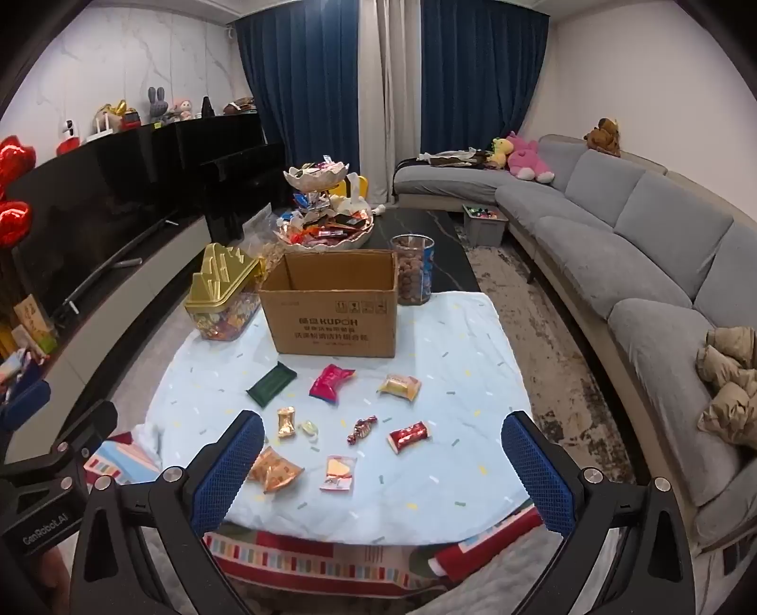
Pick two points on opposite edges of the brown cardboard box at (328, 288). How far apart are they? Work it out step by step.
Actual span ≈ 20.3 cm
Edge pixels: (328, 252), (328, 355)
Span in pixels = 355 - 252 = 103 px
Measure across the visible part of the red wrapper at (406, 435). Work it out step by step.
Actual span ≈ 5.8 cm
Edge pixels: (390, 444), (426, 426)
Span in pixels = √((426 - 390)² + (444 - 426)²) = 40 px
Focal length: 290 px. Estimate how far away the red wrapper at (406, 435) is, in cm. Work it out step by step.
Depth = focal length × actual span / span in pixels = 290 × 5.8 / 40 = 42.0 cm
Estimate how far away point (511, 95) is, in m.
1.922
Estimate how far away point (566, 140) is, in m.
1.803
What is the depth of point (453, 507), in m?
0.320
